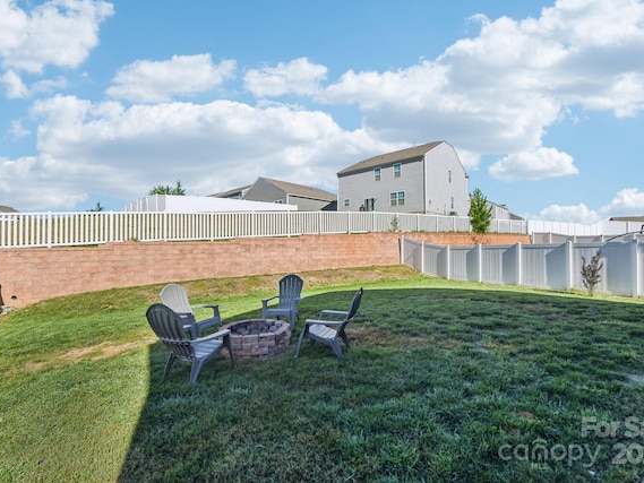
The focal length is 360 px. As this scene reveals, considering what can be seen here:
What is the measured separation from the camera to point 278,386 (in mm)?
3892

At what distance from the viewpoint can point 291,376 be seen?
4.15 metres

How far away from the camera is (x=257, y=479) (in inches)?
95.1

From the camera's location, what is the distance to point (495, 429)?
2752mm

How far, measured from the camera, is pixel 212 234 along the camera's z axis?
46.8 ft

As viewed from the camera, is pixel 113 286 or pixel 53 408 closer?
pixel 53 408

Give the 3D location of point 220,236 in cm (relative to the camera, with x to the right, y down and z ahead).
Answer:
(-401, -17, 1443)

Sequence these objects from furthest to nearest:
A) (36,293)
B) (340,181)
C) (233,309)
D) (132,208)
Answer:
(340,181)
(132,208)
(36,293)
(233,309)

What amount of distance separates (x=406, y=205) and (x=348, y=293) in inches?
729

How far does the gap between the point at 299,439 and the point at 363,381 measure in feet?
3.97

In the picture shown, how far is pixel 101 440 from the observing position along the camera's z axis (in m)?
3.06

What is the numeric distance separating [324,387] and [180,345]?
5.73 ft

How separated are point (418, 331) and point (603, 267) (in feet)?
28.0

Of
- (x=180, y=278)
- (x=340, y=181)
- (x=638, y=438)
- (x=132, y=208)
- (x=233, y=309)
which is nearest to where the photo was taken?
(x=638, y=438)

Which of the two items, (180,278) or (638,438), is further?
(180,278)

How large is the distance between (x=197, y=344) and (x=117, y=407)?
1079 millimetres

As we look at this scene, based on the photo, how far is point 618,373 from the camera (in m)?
3.76

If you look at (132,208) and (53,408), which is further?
(132,208)

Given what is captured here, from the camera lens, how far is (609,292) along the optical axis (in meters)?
10.5

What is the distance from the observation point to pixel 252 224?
50.1 ft

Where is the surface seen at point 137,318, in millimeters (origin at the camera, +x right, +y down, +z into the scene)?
(-4225, 1772, 8459)

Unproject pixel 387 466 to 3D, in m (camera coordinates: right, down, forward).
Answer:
(0.45, 1.53, 2.43)

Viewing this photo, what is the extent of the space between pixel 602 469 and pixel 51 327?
956cm
